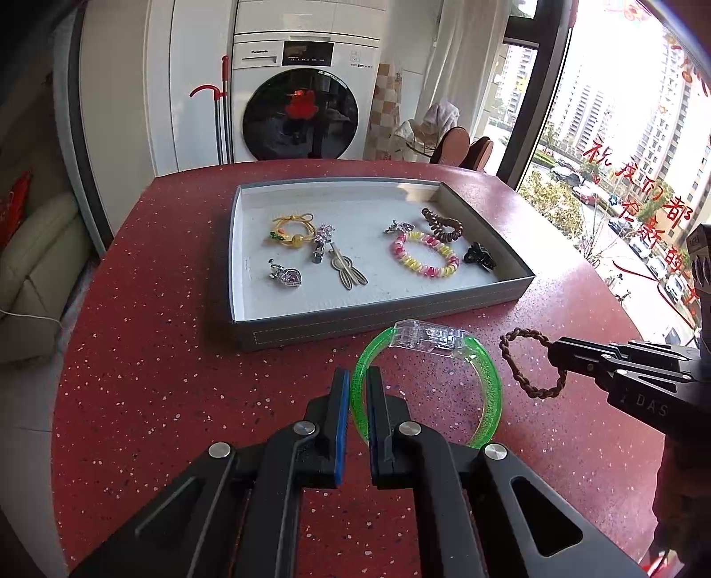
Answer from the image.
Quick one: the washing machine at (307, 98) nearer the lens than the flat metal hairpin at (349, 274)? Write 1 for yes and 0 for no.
0

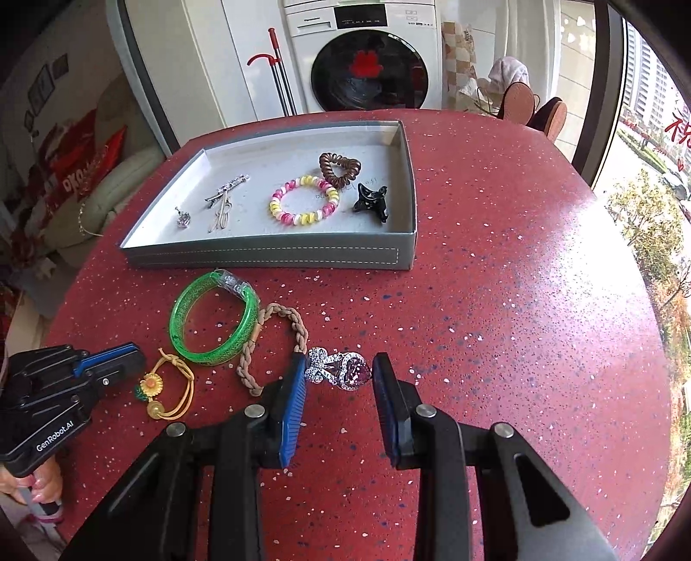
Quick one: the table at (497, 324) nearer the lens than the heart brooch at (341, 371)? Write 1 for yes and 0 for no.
0

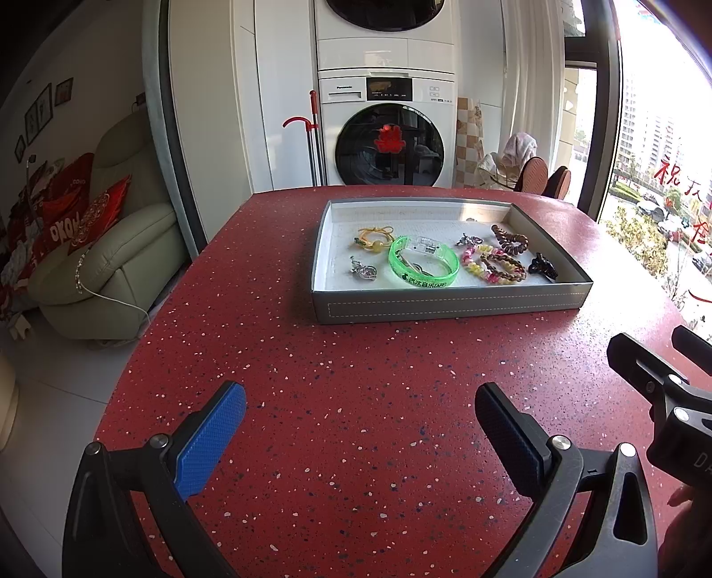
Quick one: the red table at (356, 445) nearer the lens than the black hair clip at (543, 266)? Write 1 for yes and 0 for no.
1

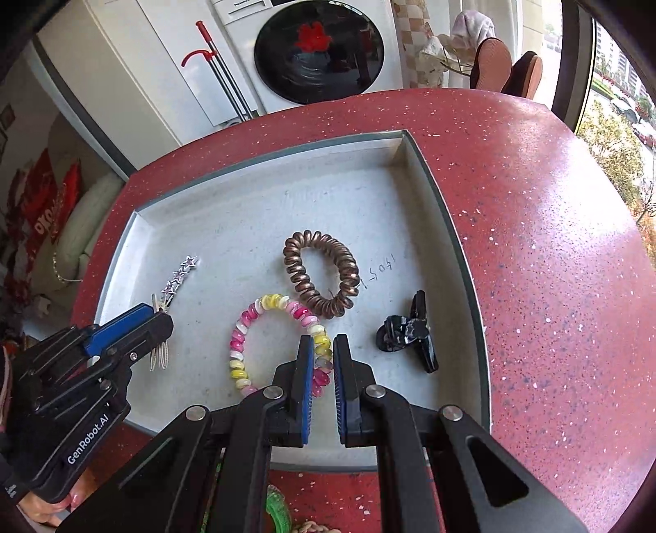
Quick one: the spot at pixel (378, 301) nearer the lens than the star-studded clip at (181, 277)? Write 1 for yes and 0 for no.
1

